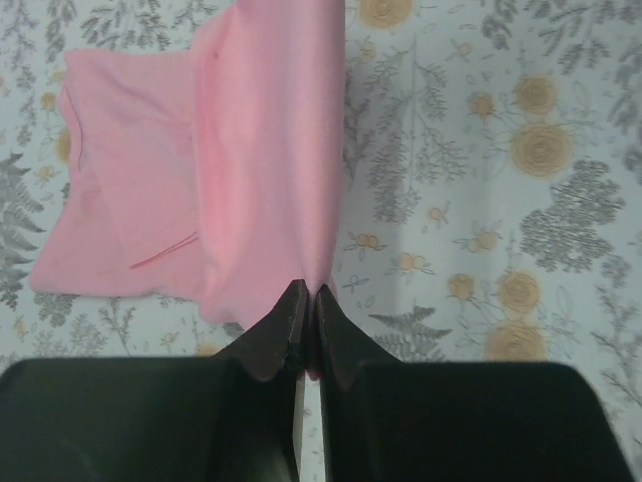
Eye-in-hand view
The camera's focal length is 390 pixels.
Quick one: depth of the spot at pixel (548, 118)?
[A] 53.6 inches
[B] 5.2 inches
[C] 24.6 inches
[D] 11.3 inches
D
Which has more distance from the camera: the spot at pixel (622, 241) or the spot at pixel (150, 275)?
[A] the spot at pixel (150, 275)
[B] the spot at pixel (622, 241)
A
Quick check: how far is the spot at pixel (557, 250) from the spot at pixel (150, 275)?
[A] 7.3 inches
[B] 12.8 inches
B
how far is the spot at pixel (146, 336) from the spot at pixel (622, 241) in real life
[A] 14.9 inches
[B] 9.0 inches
A
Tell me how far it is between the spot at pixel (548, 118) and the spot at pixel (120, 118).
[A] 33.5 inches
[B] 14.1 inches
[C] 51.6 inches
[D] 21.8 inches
B
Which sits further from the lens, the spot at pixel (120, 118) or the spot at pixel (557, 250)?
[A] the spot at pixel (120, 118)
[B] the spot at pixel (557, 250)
A
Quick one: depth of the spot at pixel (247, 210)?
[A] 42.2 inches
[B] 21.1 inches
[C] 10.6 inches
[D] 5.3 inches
C
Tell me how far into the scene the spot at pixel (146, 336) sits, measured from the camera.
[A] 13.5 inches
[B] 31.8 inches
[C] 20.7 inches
A
